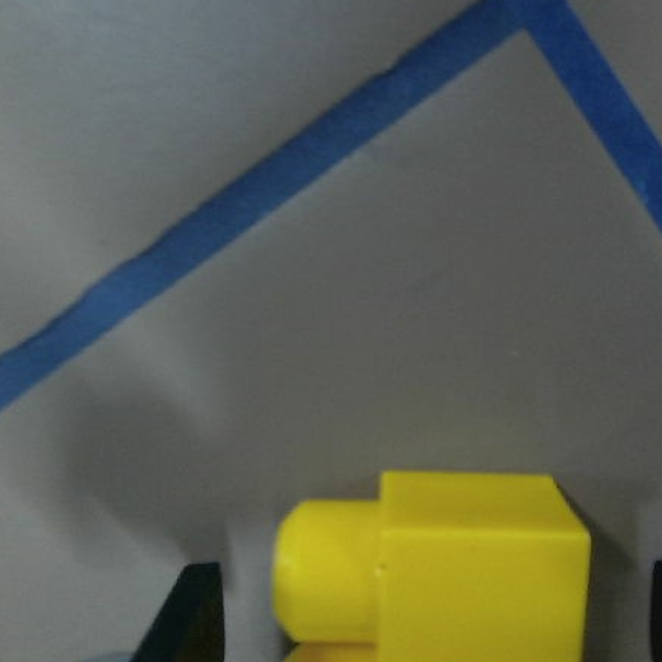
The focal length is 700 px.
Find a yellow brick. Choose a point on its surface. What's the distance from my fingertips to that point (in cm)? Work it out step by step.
Where the fingertips would meet: at (440, 572), depth ≈ 16.0 cm
Yellow brick: at (449, 574), depth ≈ 12.7 cm
Ahead = object depth - fingertip depth = 12.7 - 16.0 = -3.3 cm
Right of the fingertips ≈ -0.1 cm
Down from the fingertips ≈ -1.1 cm
Distance = √(ahead² + right² + down²) = √((-3.3)² + (-0.1)² + (-1.1)²) = 3.5 cm
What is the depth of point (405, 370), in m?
0.156
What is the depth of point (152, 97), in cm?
14.8
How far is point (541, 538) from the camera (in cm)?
12.7
